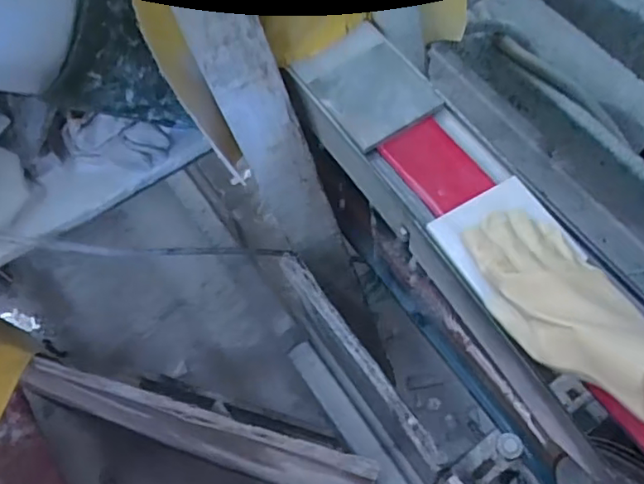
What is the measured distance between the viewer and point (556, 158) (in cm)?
144.1

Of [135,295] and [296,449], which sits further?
[135,295]

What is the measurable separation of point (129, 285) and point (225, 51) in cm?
94.3

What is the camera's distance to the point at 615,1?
3.380 feet

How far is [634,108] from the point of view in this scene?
4.899 feet

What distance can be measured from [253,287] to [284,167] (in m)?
0.546

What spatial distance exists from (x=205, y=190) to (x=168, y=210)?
0.304 m

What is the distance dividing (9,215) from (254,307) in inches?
29.21

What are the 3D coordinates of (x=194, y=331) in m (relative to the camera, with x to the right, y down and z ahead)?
(-0.279, 0.196, 1.300)

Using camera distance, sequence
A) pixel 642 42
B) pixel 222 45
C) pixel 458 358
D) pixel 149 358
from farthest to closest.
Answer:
pixel 149 358 > pixel 642 42 > pixel 458 358 > pixel 222 45

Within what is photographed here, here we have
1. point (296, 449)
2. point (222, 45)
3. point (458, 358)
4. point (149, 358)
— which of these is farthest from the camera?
point (149, 358)

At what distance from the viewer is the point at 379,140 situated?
1.898 ft

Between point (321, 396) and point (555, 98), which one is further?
point (555, 98)

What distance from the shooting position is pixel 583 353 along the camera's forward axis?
0.404m

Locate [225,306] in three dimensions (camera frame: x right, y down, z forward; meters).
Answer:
(-0.214, 0.143, 1.323)

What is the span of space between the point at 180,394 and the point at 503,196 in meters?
0.835

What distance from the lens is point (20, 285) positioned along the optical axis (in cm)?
137.8

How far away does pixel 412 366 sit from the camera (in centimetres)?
129.1

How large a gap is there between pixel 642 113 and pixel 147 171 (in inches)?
52.28

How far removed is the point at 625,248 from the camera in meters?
1.355

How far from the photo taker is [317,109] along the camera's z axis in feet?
1.994

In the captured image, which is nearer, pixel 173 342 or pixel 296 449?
pixel 296 449

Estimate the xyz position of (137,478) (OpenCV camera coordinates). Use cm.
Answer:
(-34.8, 44.6, 112.4)
